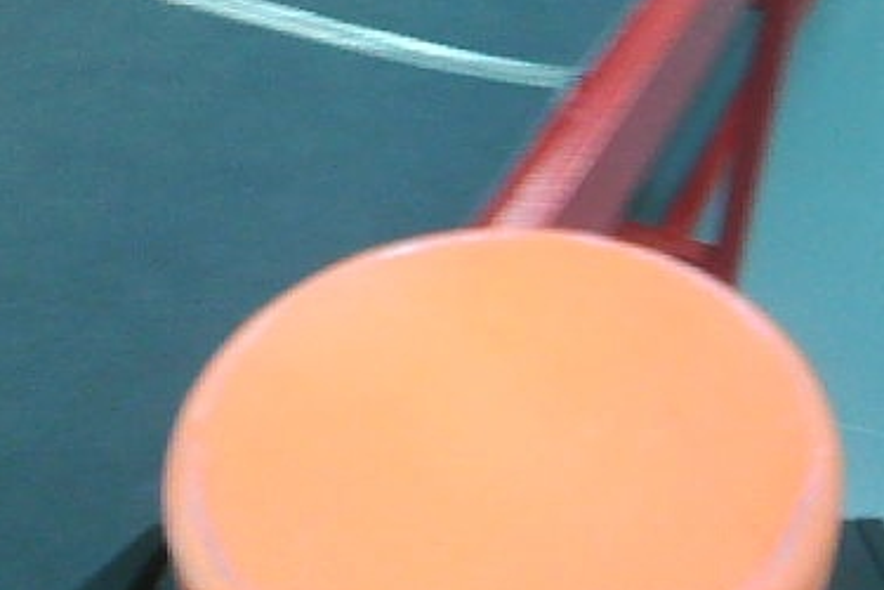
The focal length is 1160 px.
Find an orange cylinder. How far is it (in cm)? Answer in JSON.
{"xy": [500, 480], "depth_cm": 8.7}
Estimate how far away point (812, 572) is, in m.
0.08
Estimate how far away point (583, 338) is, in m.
0.10
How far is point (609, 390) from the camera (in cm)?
9.4
